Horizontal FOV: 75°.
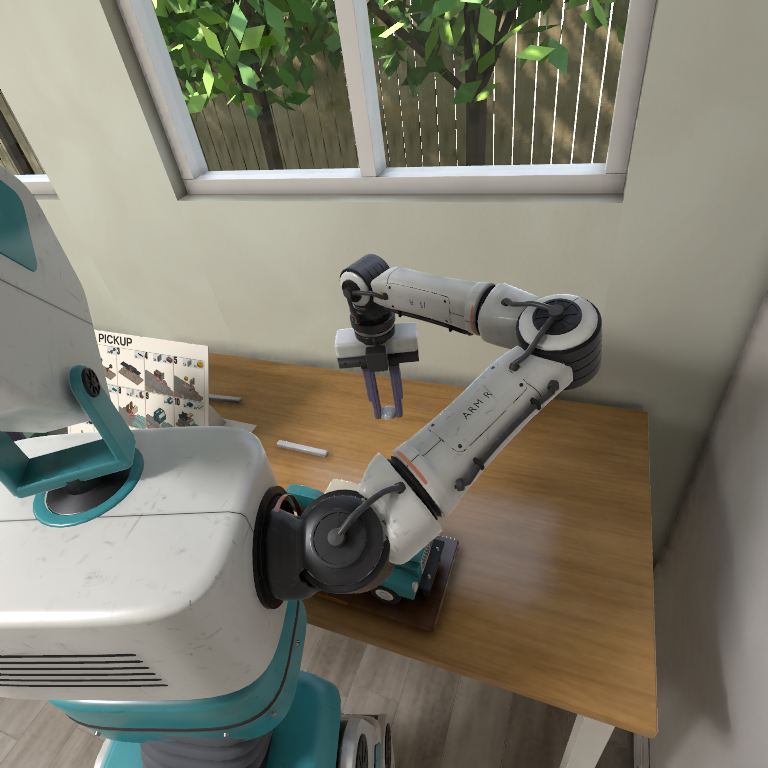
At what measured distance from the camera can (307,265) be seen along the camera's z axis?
1168mm

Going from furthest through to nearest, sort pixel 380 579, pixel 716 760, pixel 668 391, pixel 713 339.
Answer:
1. pixel 668 391
2. pixel 713 339
3. pixel 716 760
4. pixel 380 579

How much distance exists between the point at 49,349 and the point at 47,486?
0.433ft

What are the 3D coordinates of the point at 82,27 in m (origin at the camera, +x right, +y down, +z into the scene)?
(-0.594, -0.703, 0.987)

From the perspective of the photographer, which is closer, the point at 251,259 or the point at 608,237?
the point at 608,237

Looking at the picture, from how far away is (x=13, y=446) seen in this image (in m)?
0.45

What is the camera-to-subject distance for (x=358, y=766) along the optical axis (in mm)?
703

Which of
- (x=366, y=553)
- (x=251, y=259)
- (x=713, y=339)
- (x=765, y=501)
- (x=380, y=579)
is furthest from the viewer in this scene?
(x=251, y=259)

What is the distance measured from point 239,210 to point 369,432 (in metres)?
0.58

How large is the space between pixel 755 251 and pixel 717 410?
354 millimetres

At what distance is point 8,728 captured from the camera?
1.54 m

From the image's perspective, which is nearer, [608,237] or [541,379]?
[541,379]

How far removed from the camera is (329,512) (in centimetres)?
45.8

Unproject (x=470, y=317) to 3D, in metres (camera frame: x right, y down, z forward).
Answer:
(0.103, -0.079, 0.598)

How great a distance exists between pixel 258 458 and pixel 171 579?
13.2cm

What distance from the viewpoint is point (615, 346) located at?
1026 millimetres

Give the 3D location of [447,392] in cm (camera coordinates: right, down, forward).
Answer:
(15.2, 2.0, 120.1)

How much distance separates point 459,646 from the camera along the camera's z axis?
75.5cm

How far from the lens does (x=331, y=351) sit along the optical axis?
132.2 centimetres

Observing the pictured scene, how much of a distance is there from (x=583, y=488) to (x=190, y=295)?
1096mm

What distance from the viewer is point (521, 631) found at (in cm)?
76.0

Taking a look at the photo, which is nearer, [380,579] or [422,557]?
[380,579]

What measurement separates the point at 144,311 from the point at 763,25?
58.67 inches
